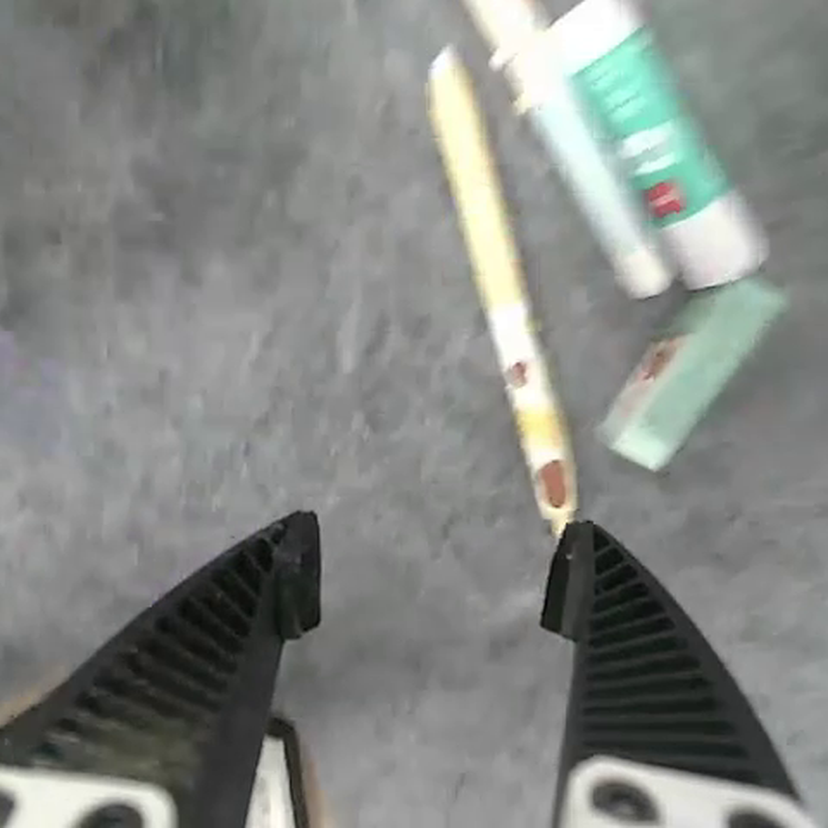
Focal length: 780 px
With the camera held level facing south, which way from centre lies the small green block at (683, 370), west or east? west
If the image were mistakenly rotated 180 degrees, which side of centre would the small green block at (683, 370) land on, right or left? left
